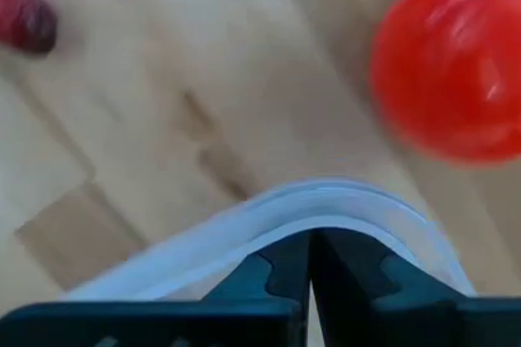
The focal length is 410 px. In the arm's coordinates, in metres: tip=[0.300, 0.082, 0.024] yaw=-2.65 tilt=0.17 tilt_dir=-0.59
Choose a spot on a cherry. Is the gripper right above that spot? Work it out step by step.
Cherry: at (21, 18)
Going straight down, the gripper lands at: (312, 180)
Offset right in the picture ~ -0.087 m
Offset up in the picture ~ 0.055 m
Picture right, in the arm's axes = (cos(yaw), sin(yaw)) = (cos(-2.65), sin(-2.65)) = (-0.882, -0.472)
Picture up, in the arm's axes = (-sin(yaw), cos(yaw)) = (0.472, -0.882)
Move = offset right * picture right + offset up * picture up = -0.087 * (-0.882, -0.472) + 0.055 * (0.472, -0.882) = (0.103, -0.007) m
Goal = tip + move = (0.300, 0.082) + (0.103, -0.007) = (0.403, 0.075) m
Length of the move = sqrt(0.103**2 + (-0.007)**2) = 0.103 m
Lined up (within 0.02 m)? 0.103 >= 0.02, so no
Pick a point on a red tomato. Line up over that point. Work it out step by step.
Red tomato: at (485, 59)
Going straight down, the gripper lands at: (312, 180)
Offset right in the picture ~ 0.043 m
Offset up in the picture ~ 0.042 m
Picture right, in the arm's axes = (cos(yaw), sin(yaw)) = (cos(-2.65), sin(-2.65)) = (-0.882, -0.472)
Picture up, in the arm's axes = (-sin(yaw), cos(yaw)) = (0.472, -0.882)
Move = offset right * picture right + offset up * picture up = 0.043 * (-0.882, -0.472) + 0.042 * (0.472, -0.882) = (-0.018, -0.057) m
Goal = tip + move = (0.300, 0.082) + (-0.018, -0.057) = (0.282, 0.025) m
Length of the move = sqrt((-0.018)**2 + (-0.057)**2) = 0.060 m
Lined up already (within 0.02 m)? 0.060 >= 0.02, so no
